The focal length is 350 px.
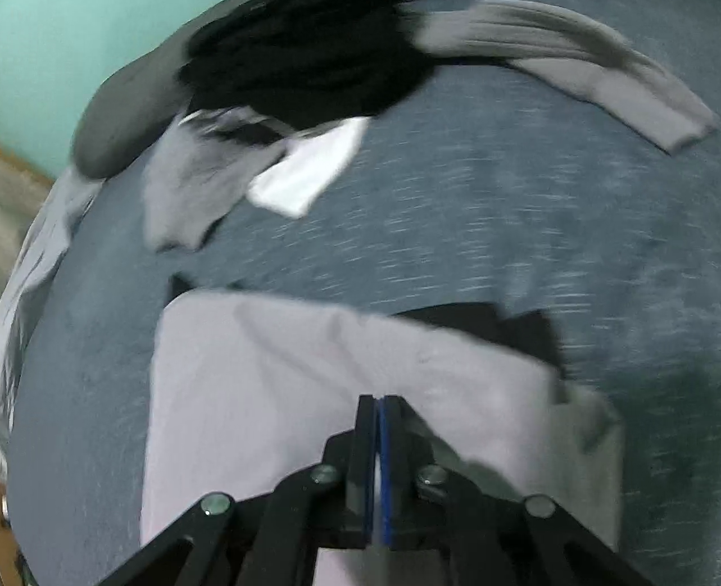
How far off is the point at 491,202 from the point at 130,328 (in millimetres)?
360

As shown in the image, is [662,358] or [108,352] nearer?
[662,358]

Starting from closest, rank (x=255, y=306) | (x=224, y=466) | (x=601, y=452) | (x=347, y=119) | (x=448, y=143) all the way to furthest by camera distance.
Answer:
(x=601, y=452)
(x=224, y=466)
(x=255, y=306)
(x=448, y=143)
(x=347, y=119)

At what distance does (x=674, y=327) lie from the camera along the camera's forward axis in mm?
102

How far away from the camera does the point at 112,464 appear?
0.802ft

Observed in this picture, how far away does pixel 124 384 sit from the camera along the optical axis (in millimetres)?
280

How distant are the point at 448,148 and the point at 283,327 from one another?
0.511ft

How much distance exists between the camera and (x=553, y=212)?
155mm

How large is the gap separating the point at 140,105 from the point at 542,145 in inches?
33.77

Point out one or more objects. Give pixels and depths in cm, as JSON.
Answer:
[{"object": "grey sleeve", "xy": [576, 62], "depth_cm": 17.3}, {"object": "lavender garment", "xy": [279, 382], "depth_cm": 14.7}]

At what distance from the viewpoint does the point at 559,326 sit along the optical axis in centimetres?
13.0

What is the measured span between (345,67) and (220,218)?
0.18 m

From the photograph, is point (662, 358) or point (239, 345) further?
point (239, 345)

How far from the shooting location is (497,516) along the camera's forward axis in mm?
61

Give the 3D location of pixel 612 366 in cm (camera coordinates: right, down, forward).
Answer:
(10.2, 2.8, 11.2)

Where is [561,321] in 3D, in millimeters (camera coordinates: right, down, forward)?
(86, 11, 131)

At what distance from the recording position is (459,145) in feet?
0.68

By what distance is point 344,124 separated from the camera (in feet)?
0.89
